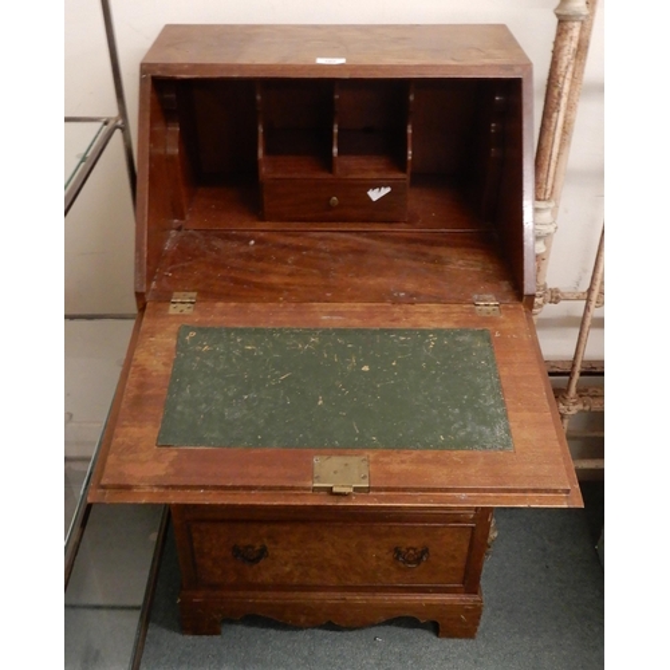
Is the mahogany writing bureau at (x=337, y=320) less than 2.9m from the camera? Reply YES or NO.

YES

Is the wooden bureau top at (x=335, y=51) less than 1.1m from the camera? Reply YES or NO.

NO

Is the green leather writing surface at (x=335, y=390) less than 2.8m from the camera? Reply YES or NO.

YES

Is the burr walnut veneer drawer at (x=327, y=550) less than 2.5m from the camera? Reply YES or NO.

YES

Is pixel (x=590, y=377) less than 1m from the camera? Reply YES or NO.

NO

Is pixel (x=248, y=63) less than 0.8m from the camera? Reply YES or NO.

NO

